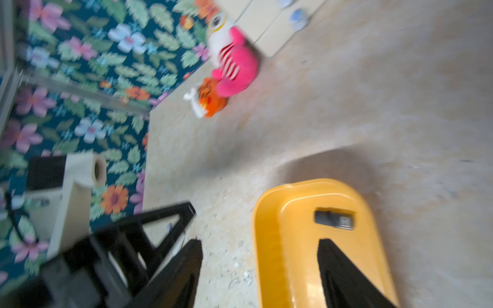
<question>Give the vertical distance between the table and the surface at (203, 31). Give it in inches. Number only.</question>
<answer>1.6</answer>
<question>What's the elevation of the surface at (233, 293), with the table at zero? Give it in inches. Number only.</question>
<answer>0.0</answer>
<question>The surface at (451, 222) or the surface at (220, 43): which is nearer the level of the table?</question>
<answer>surface at (451, 222)</answer>
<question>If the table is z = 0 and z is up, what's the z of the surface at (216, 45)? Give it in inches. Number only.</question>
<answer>3.5</answer>
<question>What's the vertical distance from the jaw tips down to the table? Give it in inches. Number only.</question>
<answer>7.9</answer>
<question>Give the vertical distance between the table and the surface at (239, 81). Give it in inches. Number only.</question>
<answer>1.4</answer>
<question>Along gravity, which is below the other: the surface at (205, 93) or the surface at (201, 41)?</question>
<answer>surface at (201, 41)</answer>
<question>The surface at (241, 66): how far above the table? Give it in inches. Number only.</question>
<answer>2.0</answer>
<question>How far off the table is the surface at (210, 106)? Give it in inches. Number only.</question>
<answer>1.6</answer>
